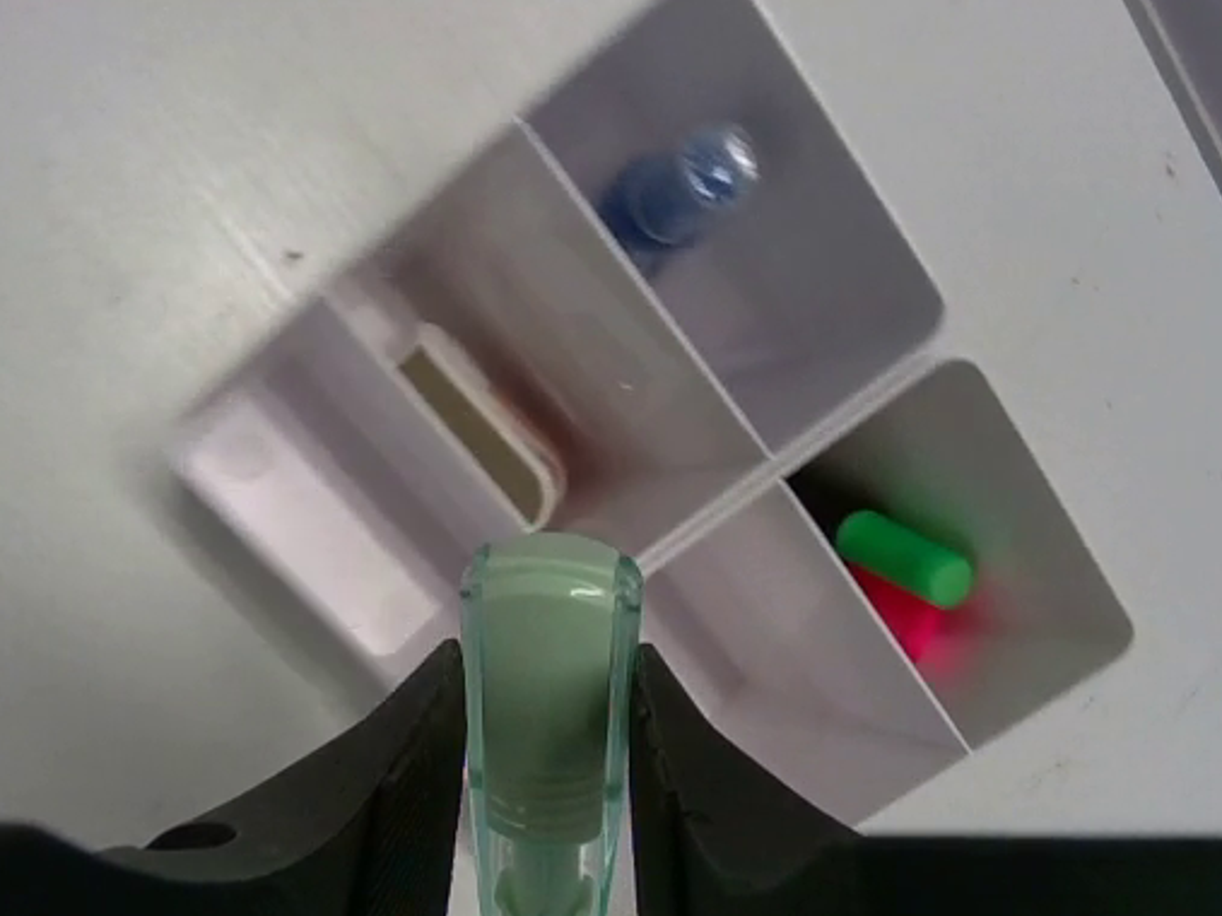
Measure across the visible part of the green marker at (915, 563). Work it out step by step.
Physical span ~ 4.0 cm
Opposite edges: (840, 526), (969, 590)
Apparent span = sqrt((969 - 840)**2 + (590 - 526)**2) = 144 px
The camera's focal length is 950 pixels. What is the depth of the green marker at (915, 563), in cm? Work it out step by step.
Distance from the camera = focal length * physical span / apparent span = 950 * 4.0 / 144 = 26.4 cm
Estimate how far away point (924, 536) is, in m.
0.273
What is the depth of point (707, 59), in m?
0.201
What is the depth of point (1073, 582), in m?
0.240
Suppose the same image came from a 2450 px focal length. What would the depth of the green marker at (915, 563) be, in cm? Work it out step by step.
Distance from the camera = focal length * physical span / apparent span = 2450 * 4.0 / 144 = 68.1 cm
